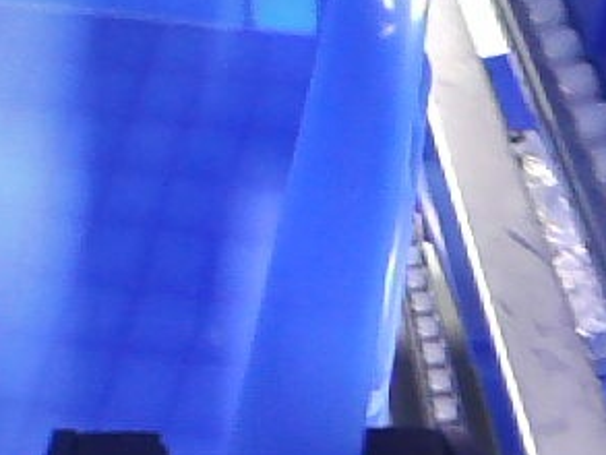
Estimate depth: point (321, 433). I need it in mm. Approx. 113 mm.
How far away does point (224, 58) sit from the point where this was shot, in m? Approx. 0.368 m.
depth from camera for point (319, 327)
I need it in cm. Approx. 12.6 cm.
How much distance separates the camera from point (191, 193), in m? Approx. 0.340 m.
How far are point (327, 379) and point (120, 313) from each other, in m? Approx. 0.203 m.
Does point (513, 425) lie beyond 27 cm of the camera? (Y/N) Y.
